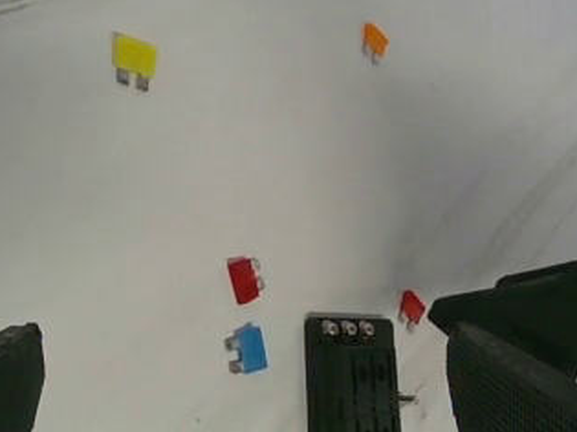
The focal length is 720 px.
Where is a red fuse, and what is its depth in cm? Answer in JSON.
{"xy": [240, 270], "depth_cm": 31.7}
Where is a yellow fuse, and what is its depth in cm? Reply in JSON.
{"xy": [136, 59], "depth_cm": 29.0}
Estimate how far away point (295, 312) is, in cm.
34.2
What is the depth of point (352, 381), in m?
0.337
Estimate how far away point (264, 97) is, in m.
0.345
